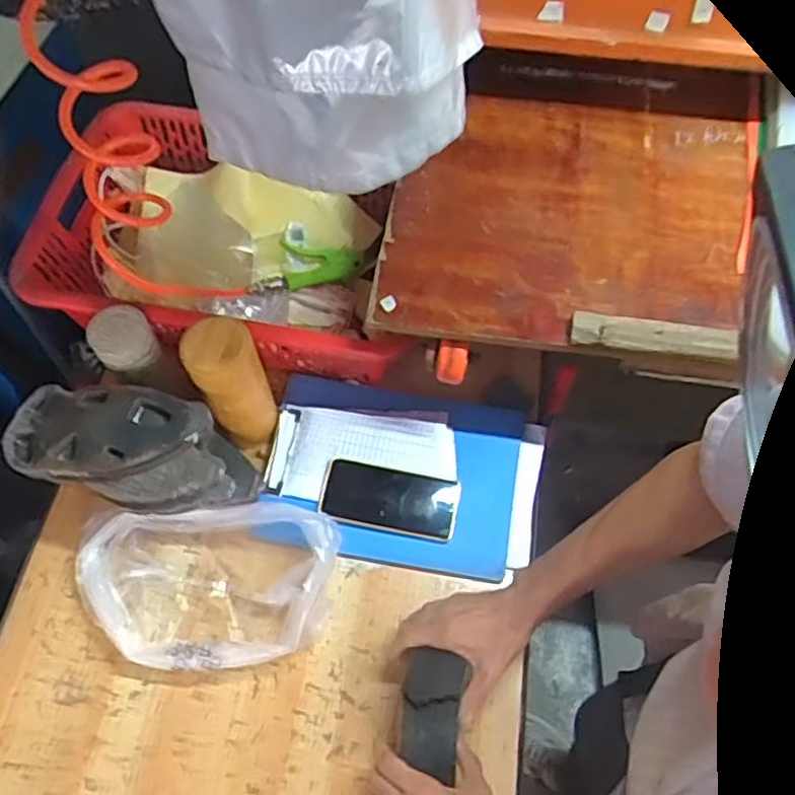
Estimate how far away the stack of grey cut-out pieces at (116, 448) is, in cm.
81.5
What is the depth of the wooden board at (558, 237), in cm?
80.4
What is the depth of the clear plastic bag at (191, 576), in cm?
80.0
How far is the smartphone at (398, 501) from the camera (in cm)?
85.8
